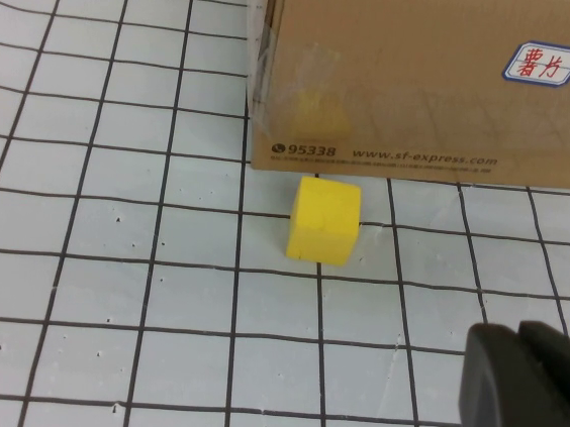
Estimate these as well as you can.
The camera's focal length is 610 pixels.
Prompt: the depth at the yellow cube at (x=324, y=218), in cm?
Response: 34.1 cm

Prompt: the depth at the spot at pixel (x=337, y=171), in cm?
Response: 40.1 cm

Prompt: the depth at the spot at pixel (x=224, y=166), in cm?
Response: 40.0 cm

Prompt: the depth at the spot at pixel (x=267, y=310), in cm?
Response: 34.4 cm

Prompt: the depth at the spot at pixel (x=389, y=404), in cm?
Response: 32.4 cm

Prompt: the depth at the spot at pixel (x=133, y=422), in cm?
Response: 30.0 cm

